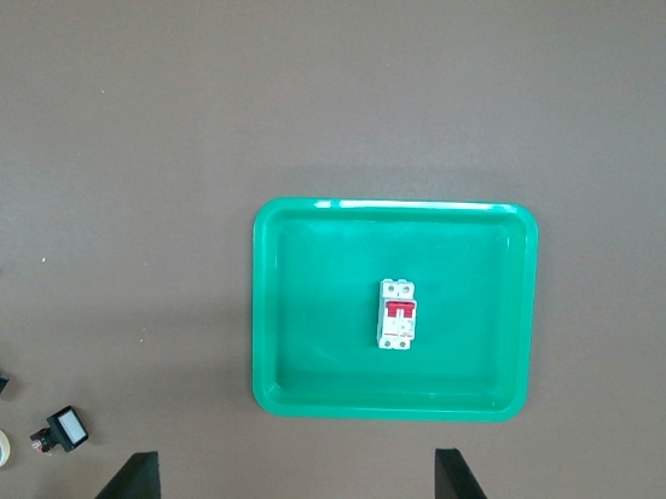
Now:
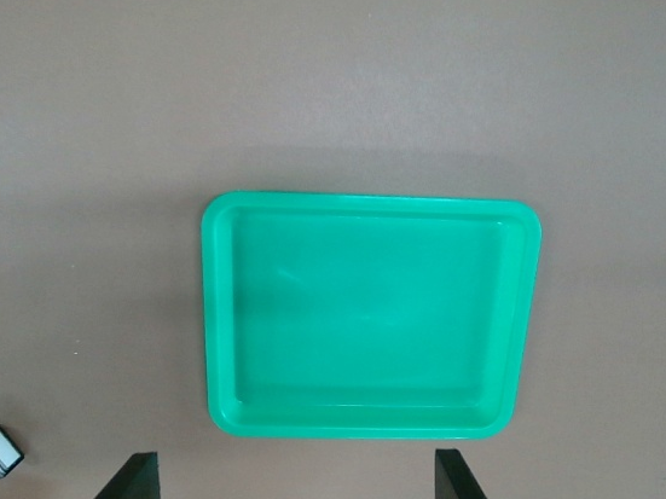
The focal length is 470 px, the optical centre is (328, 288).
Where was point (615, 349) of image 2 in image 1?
[616, 340]
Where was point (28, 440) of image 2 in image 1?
[93, 421]
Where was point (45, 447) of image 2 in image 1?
[107, 428]
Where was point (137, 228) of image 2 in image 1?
[200, 232]
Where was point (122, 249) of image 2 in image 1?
[187, 249]
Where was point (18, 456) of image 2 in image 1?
[84, 434]
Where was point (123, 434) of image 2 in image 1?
[176, 416]
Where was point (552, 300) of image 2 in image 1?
[554, 293]
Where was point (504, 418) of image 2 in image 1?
[518, 401]
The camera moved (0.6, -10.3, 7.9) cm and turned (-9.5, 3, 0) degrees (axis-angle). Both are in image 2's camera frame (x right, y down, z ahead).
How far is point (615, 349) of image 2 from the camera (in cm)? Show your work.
Same point in image 1: (616, 340)
Lens distortion: small
Corrected for the turn = (616, 340) rotated by (9.5, -3, 0) degrees = (582, 261)
Shift in y = 261 - 349 = -88 px
Pixels from centre = 261 - 288 = -27 px
Depth = (focal length * move down - pixels from centre * move ahead) / shift = (470 * (-10.3) - (-27) * 7.9) / (-88) = (-4841 - (-213.3)) / (-88) = -4627.7 / (-88) = 52.6 cm
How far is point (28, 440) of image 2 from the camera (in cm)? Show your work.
Same point in image 1: (93, 421)
Lens distortion: small
Corrected for the turn = (93, 421) rotated by (9.5, -3, 0) degrees = (70, 342)
Shift in y = 342 - 440 = -98 px
Pixels from centre = 342 - 288 = 54 px
Depth = (focal length * move down - pixels from centre * move ahead) / shift = (470 * (-10.3) - 54 * 7.9) / (-98) = (-4841 - 426.6) / (-98) = -5267.6 / (-98) = 53.8 cm
